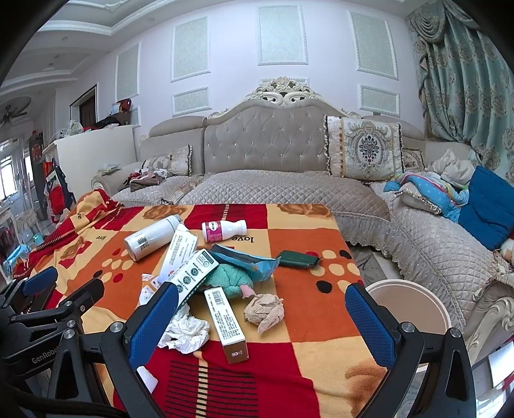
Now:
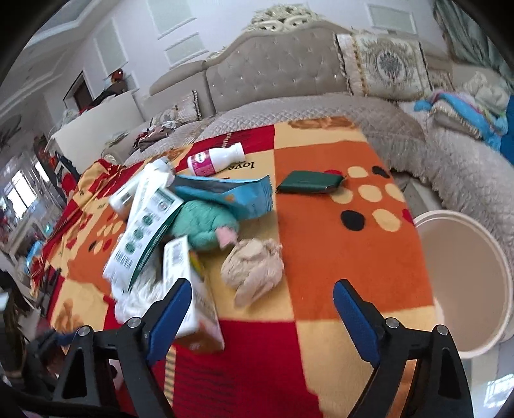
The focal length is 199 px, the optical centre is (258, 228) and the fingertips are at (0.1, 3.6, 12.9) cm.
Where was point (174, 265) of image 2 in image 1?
[218, 304]
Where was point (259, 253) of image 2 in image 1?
[273, 302]
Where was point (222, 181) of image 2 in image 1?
[246, 254]
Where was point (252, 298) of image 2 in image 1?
[265, 329]
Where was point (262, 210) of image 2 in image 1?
[268, 276]
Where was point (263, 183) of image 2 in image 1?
[276, 261]
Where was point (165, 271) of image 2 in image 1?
[211, 307]
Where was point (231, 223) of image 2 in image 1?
[249, 283]
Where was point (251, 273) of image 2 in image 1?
[270, 313]
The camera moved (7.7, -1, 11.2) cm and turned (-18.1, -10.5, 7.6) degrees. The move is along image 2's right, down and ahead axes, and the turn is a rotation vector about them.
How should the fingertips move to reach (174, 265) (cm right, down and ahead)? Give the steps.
Same point in image 1: (218, 304)
Lens distortion: small
Corrected for the turn = (218, 304) rotated by (18.1, 10.5, -7.6) degrees = (262, 239)
Parallax in x = 262 - 174 = 88 px
Pixels from centre = 262 - 258 = 4 px
Depth = (focal length · move right - pixels from centre · move ahead) / parallax = (199 · 7.7 - 4 · 11.2) / 88 = (1532.3 - 44.8) / 88 = 1487.5 / 88 = 16.9 cm
Right of the camera ≈ -7.7 cm
Down from the camera ≈ 3.4 cm
Offset = (right, down, depth) - fingertips = (-7.7, 3.4, 16.9) - (0.1, 3.6, 12.9) = (-7.8, -0.2, 4.0) cm
Between the fingers? no
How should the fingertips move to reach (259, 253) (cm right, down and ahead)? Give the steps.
Same point in image 1: (273, 302)
Lens distortion: small
Corrected for the turn = (273, 302) rotated by (18.1, 10.5, -7.6) degrees = (314, 232)
Parallax in x = 314 - 259 = 55 px
Pixels from centre = 314 - 258 = 56 px
Depth = (focal length · move right - pixels from centre · move ahead) / parallax = (199 · 7.7 - 56 · 11.2) / 55 = (1532.3 - 627.2) / 55 = 905.1 / 55 = 16.5 cm
Right of the camera = (x - centre x) · depth / focal length = (259 - 258) · 16.5 / 199 = 0.1 cm
Down from the camera = (y - centre y) · depth / focal length = (253 - 228) · 16.5 / 199 = 2.1 cm
Offset = (right, down, depth) - fingertips = (0.1, 2.1, 16.5) - (0.1, 3.6, 12.9) = (0.0, -1.5, 3.6) cm
Between the fingers? no
